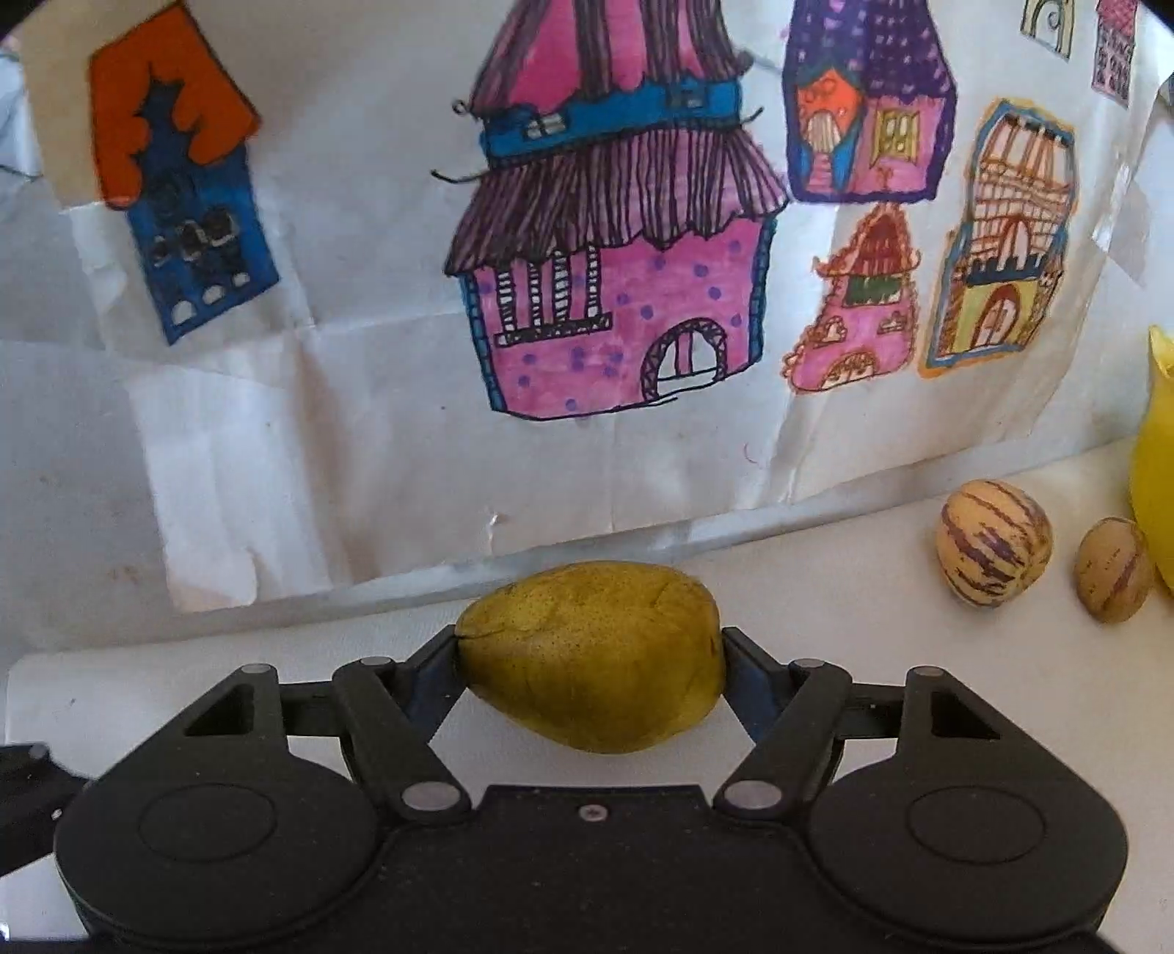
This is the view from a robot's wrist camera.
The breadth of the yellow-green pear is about 6.1 centimeters.
